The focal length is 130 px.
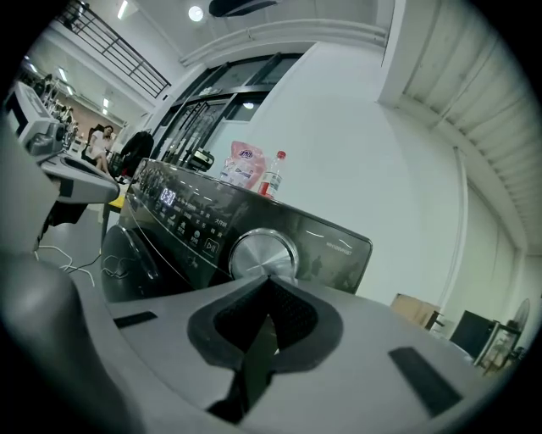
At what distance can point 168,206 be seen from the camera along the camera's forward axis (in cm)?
16.4

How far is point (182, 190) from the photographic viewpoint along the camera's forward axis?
16.5 cm

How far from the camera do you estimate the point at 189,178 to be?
168 mm

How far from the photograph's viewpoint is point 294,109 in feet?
3.332

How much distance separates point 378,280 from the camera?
66.6 cm

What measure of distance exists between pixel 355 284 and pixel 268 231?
10.7cm

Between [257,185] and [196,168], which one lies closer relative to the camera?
[257,185]

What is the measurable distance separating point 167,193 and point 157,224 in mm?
52

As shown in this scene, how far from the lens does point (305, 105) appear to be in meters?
0.996

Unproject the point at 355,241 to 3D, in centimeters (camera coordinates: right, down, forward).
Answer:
(8.6, 2.7, 11.7)

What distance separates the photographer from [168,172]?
0.183 meters

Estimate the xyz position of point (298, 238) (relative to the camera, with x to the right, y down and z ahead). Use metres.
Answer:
(0.026, 0.024, 0.125)

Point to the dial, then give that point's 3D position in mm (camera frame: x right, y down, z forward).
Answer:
[262, 253], at (-10, 37, 123)

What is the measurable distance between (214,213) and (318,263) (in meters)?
0.129

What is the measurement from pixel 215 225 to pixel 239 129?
1916mm

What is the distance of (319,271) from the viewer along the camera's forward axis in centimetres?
11.6
